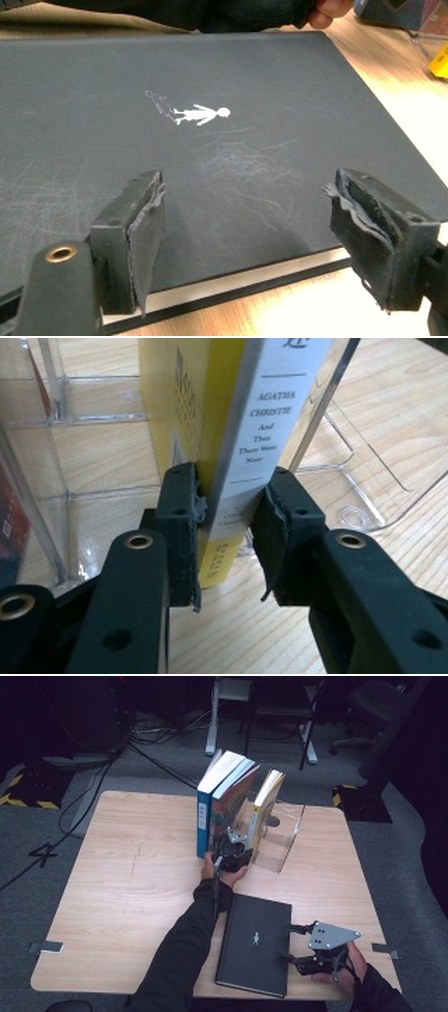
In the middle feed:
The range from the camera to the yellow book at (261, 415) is 70 mm.
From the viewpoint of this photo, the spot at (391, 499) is 194 mm away.
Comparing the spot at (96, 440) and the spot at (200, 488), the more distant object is the spot at (96, 440).
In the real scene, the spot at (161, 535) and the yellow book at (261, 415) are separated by 34 mm, point to point.
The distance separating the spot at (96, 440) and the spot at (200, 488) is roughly 107 mm.
